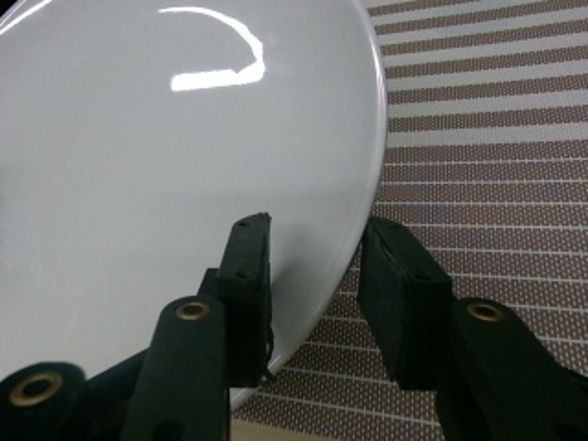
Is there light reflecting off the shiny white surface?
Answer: Yes, bright reflections show near the top of it.
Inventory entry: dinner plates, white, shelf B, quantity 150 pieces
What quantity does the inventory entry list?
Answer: 150 pieces
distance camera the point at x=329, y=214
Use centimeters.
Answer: 10.2 cm.
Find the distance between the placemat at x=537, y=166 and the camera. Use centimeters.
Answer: 20.0 cm.
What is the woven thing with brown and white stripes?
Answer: A placemat
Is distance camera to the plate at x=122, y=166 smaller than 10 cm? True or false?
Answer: False.
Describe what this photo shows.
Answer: A large white plate with a smooth, shiny surface fills much of the left side, resting on a brown and white striped woven mat. Two black gripper fingers reach in from the bottom, one on each side of the plate's rim.
